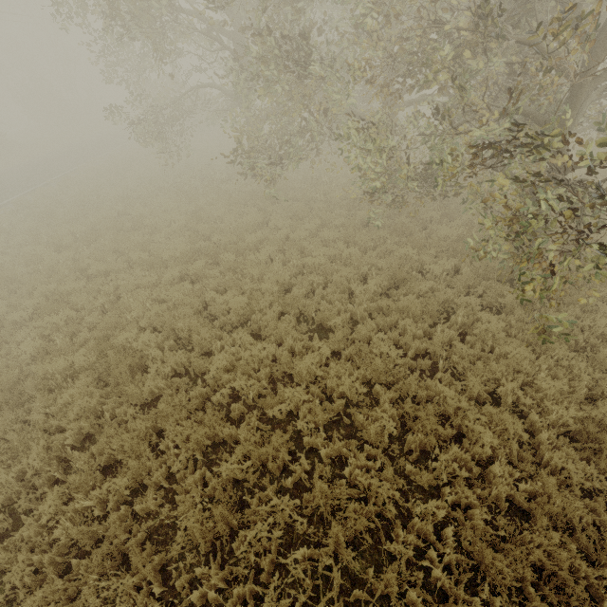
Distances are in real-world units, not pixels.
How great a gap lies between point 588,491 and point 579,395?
60.4 inches

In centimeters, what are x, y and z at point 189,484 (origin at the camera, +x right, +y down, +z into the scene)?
(-180, 285, 478)

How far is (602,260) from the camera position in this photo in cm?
411

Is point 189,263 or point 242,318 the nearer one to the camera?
point 242,318

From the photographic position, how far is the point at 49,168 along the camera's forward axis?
2239 centimetres

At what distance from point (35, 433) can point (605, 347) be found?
37.4 ft

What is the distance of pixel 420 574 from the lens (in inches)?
151

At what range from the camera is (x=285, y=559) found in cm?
419

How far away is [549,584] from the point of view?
11.8ft

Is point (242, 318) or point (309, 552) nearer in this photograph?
point (309, 552)

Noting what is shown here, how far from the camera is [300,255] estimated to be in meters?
9.91

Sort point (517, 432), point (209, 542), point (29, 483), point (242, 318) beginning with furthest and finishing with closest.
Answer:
point (242, 318)
point (29, 483)
point (517, 432)
point (209, 542)

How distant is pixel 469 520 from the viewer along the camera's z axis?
433cm

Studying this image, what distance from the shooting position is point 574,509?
411cm

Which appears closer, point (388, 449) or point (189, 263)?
point (388, 449)

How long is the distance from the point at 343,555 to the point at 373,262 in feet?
23.1

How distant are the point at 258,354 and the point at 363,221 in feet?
24.1

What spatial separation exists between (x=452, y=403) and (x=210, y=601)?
14.6 ft

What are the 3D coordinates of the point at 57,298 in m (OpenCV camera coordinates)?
(-7.30, -0.15, 9.01)

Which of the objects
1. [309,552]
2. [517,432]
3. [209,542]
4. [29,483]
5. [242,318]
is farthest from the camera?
[242,318]

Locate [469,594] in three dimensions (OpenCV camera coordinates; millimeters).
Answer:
(2050, 3601, 3760)

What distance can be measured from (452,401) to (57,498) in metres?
6.38

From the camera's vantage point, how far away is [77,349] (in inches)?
298
